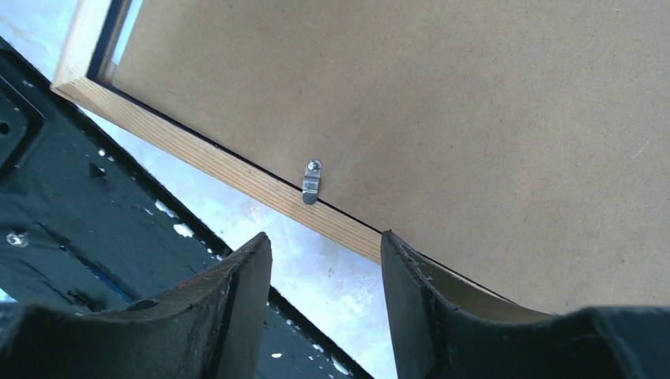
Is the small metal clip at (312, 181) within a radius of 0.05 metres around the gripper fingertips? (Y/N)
Y

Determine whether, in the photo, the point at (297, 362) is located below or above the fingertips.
below

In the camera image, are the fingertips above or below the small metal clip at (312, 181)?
below

